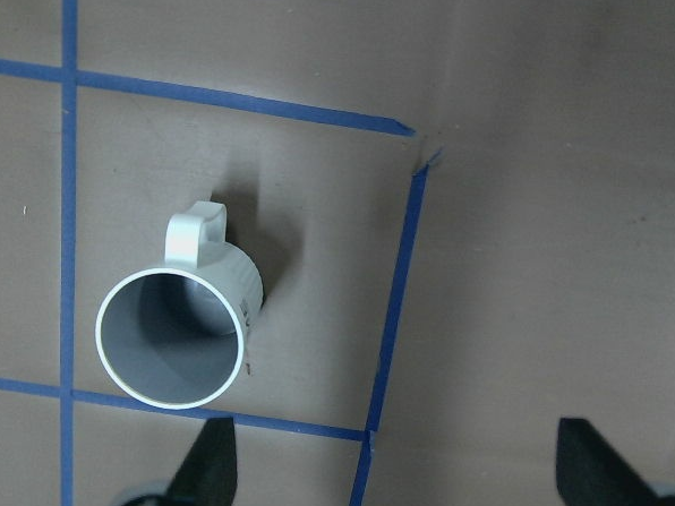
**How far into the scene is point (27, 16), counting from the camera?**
~13.3 inches

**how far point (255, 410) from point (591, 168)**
~12.0 inches

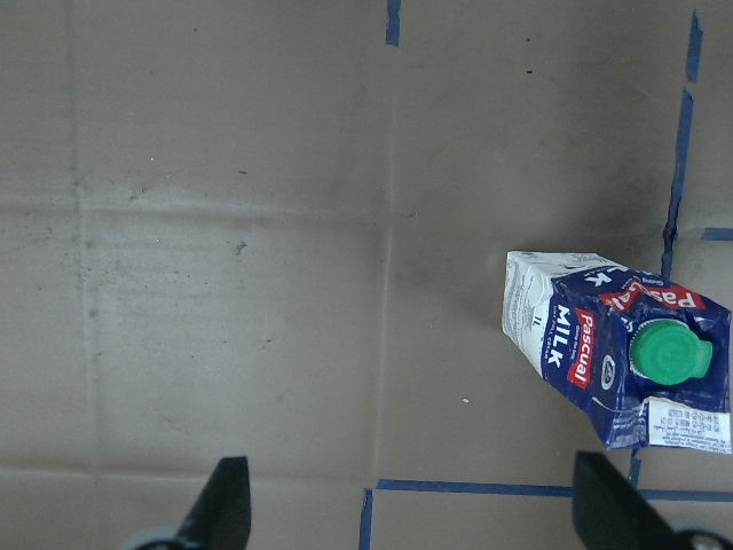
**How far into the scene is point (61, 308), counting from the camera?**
~17.5 inches

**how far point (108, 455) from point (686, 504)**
~20.4 inches

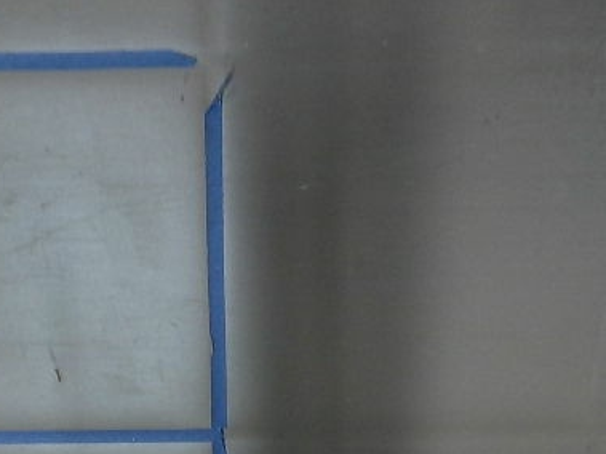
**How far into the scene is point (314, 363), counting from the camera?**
~18.4 inches

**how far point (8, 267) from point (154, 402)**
~4.8 inches

